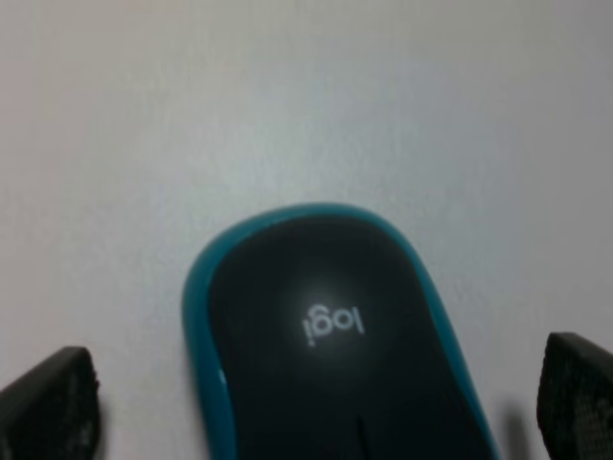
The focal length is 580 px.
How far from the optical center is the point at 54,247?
145 mm

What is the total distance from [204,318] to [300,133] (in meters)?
0.068

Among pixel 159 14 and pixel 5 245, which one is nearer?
pixel 5 245

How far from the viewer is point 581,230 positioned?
0.536ft

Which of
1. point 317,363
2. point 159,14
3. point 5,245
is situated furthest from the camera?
point 159,14

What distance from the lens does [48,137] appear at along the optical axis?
15.3 cm

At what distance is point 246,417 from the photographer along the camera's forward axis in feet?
0.339

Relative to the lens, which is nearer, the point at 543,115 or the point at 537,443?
the point at 537,443

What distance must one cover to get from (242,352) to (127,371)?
1.77 inches

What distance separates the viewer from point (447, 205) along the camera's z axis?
0.527 feet

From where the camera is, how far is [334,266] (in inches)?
4.45

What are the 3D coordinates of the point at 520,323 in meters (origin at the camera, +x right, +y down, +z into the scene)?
(0.055, 0.024, 0.154)

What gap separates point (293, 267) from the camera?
11.3cm

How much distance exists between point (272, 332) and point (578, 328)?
0.092 meters

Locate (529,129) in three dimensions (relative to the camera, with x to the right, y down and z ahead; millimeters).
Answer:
(64, -29, 170)

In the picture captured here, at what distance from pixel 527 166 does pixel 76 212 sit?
123mm

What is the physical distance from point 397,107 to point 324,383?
0.299ft

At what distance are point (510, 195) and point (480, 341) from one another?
4.2 centimetres

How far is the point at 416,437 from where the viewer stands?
104 mm

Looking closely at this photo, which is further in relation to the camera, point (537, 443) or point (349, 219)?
point (537, 443)

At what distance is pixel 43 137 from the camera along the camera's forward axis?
0.152 meters

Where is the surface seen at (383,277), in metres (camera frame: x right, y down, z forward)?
(0.015, 0.009, 0.114)

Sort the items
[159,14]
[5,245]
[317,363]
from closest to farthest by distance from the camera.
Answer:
1. [317,363]
2. [5,245]
3. [159,14]
